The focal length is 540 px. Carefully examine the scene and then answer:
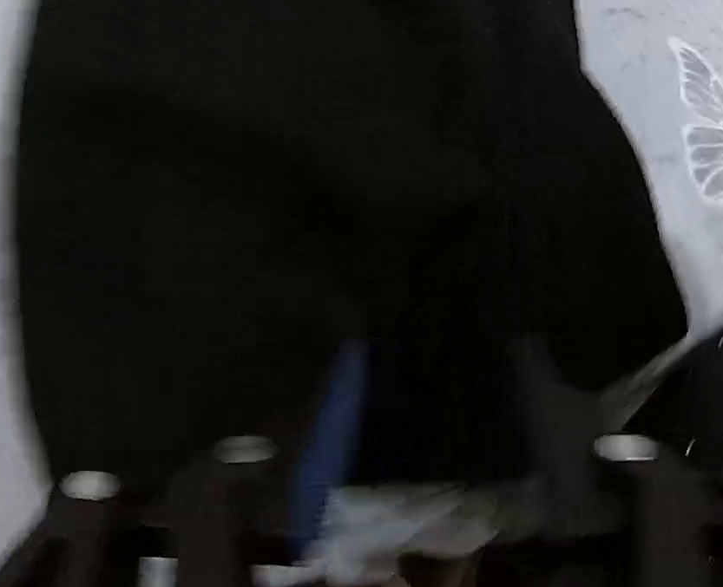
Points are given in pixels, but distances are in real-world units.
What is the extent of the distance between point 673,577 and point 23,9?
288 millimetres

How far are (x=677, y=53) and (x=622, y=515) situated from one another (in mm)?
299

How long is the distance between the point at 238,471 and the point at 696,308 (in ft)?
0.721

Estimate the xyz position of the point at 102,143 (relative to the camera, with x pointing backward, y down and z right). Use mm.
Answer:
(-158, -46, -87)

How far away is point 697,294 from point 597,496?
191 millimetres

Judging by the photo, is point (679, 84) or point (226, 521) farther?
point (679, 84)

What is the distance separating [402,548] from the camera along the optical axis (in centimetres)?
18.7

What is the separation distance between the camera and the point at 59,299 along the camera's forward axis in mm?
151

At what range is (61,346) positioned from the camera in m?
0.149

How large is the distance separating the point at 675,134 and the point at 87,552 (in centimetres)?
29.4

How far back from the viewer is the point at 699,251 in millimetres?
221

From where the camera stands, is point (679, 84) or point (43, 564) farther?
point (679, 84)

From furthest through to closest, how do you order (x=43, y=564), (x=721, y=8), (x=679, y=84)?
1. (x=721, y=8)
2. (x=679, y=84)
3. (x=43, y=564)

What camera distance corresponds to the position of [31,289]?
0.152 m

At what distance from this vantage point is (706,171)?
236 mm

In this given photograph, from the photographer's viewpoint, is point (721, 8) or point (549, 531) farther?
point (721, 8)

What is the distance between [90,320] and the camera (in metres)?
0.150

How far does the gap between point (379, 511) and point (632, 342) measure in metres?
0.108

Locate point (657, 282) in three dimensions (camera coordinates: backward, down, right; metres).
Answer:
(-0.175, -0.001, 0.107)

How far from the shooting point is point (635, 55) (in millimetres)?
247

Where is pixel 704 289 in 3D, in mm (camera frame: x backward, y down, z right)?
(-217, 3, 161)

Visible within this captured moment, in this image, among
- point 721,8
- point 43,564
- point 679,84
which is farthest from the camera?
point 721,8

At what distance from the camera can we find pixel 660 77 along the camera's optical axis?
247mm
